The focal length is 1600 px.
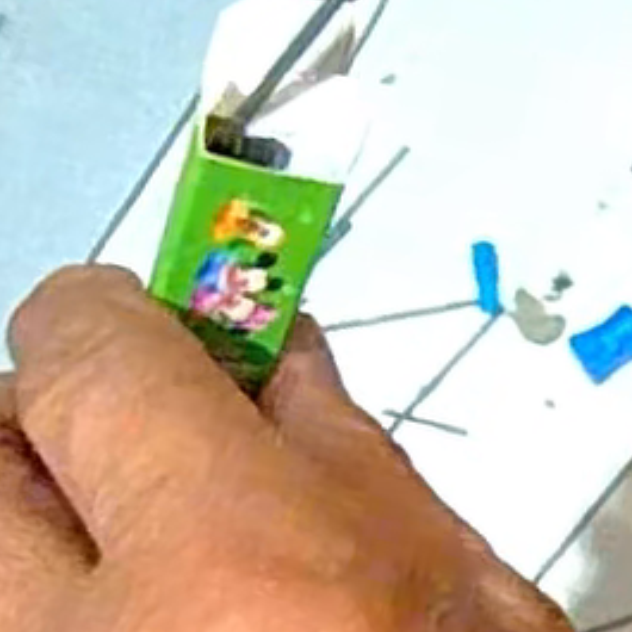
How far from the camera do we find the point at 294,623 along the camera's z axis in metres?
0.152

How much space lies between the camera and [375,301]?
63.6 centimetres

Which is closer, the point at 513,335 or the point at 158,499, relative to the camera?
the point at 158,499

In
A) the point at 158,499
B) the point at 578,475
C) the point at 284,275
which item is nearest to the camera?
the point at 158,499

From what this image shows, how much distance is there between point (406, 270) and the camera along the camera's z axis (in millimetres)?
639

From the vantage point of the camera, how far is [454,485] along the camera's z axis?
610 mm

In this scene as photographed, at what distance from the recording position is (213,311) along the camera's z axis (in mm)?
204

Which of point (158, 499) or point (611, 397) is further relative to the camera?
point (611, 397)

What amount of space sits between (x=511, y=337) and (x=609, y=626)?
0.387 ft

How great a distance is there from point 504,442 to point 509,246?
3.12 inches

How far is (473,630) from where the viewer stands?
6.52 inches

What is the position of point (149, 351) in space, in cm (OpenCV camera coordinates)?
(-1.8, 0.4, 17.9)

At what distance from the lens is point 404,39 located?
664 millimetres

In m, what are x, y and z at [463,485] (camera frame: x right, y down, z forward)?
(0.057, 0.065, 0.611)

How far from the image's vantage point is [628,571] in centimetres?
59.2

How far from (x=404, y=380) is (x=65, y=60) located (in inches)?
8.26

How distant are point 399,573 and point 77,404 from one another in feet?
0.129

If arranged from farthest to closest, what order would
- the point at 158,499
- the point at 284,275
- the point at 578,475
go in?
the point at 578,475 → the point at 284,275 → the point at 158,499

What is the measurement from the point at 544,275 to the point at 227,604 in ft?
1.614

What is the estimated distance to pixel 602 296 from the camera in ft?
2.053

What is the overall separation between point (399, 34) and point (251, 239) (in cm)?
48.1

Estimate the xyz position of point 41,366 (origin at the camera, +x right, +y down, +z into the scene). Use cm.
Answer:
(-3.0, 0.6, 18.2)

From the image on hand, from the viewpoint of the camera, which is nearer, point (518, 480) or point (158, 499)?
point (158, 499)
